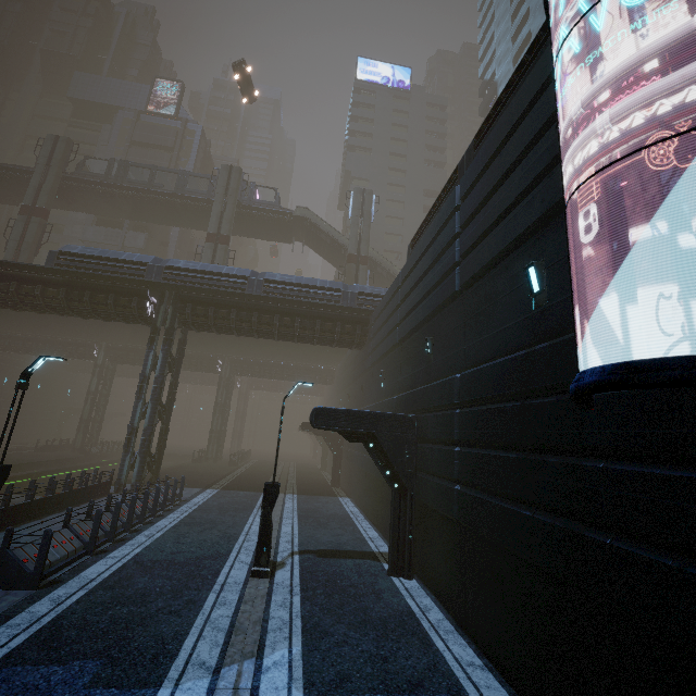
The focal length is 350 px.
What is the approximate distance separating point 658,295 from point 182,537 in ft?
49.3

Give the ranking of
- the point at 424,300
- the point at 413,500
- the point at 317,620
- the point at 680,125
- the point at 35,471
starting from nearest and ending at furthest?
the point at 680,125 < the point at 317,620 < the point at 413,500 < the point at 424,300 < the point at 35,471

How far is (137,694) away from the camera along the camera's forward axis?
5312 millimetres

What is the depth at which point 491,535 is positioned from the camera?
691cm

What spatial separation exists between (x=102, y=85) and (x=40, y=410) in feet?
166

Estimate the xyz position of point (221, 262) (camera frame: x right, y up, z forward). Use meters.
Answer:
(-12.18, 8.21, 33.47)

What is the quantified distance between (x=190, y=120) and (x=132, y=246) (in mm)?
26871

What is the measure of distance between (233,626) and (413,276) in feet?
40.3

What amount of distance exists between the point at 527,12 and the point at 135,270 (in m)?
45.2

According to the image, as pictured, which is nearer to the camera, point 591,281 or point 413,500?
point 591,281

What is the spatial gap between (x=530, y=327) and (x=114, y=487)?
72.1 feet

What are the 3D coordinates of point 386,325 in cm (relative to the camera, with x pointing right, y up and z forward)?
(201, 116, 1808)

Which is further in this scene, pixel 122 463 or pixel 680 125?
pixel 122 463

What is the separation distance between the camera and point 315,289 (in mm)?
22516

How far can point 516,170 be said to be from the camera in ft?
24.7

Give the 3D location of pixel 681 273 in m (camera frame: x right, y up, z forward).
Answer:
(3.94, 0.88, 4.12)

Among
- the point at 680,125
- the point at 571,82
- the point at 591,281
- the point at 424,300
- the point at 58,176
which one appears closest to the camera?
the point at 680,125

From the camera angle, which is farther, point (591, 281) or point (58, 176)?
point (58, 176)

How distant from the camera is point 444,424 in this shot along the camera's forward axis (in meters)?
9.68

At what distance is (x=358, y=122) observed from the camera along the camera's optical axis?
58.7 meters

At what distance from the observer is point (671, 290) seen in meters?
4.21

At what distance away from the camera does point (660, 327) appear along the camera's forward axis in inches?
160

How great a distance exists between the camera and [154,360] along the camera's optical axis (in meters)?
21.9
